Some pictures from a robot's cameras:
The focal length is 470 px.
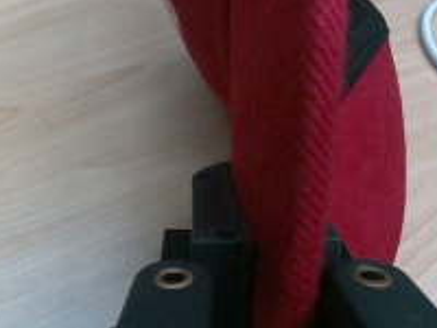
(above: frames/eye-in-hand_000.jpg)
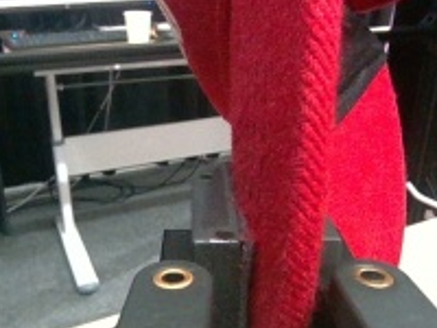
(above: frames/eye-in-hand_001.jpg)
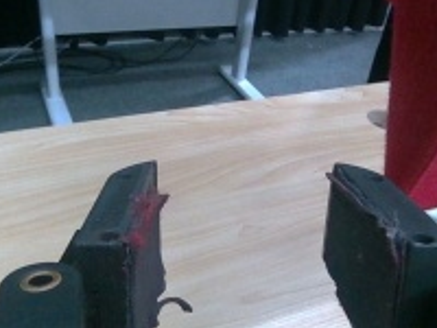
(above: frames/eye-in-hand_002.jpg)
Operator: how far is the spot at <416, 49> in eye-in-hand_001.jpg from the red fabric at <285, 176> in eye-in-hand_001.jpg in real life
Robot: about 155.3 centimetres
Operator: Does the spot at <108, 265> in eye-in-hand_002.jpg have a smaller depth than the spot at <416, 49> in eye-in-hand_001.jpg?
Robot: yes
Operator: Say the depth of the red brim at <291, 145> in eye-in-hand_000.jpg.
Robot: about 7.7 centimetres
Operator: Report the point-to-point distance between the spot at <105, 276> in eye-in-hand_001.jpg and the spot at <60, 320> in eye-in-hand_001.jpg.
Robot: about 23.1 centimetres
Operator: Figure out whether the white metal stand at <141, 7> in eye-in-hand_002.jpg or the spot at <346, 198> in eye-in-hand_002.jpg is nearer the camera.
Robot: the spot at <346, 198> in eye-in-hand_002.jpg
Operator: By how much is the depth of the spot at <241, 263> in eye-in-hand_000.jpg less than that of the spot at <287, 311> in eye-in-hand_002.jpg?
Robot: 20.4 centimetres
